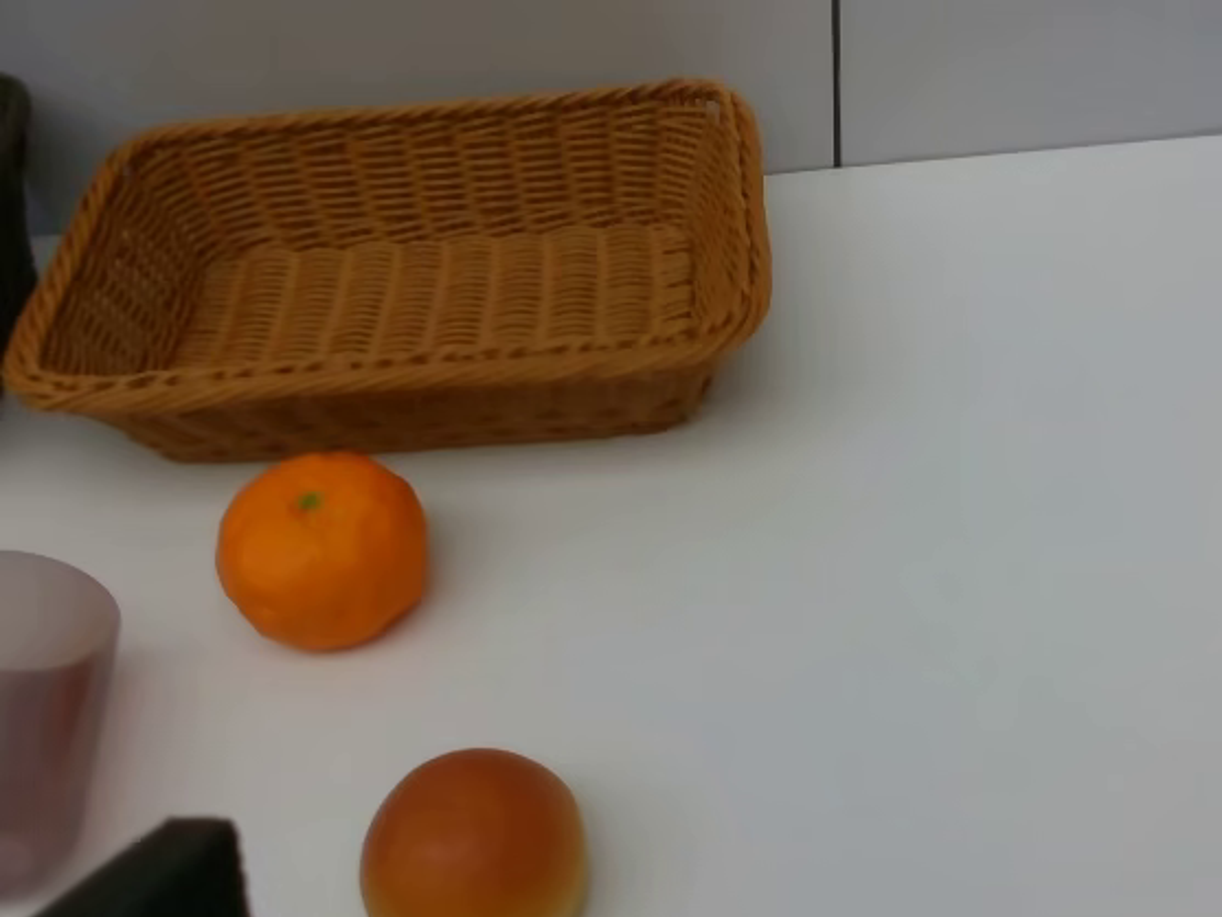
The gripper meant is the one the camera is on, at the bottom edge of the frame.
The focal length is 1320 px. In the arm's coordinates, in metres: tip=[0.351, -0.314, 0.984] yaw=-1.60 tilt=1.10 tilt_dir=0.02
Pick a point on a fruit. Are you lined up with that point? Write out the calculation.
Fruit: at (323, 538)
Where the gripper would land, going straight down: below the picture
Error right in the picture ≈ -0.151 m
Error up in the picture ≈ 0.231 m
Picture right, in the arm's axes = (cos(yaw), sin(yaw)) = (cos(-1.60), sin(-1.60)) = (-0.029, -1.000)
Picture up, in the arm's axes = (-sin(yaw), cos(yaw)) = (1.000, -0.029)
Move = error right × picture right + error up × picture up = -0.151 × (-0.029, -1.000) + 0.231 × (1.000, -0.029) = (0.235, 0.144) m
Target = tip + move = (0.351, -0.314) + (0.235, 0.144) = (0.586, -0.170) m
Length of the move = √(0.235² + 0.144²) = 0.276 m
Lined up (within 0.02 m)? 0.276 ≥ 0.02, so no
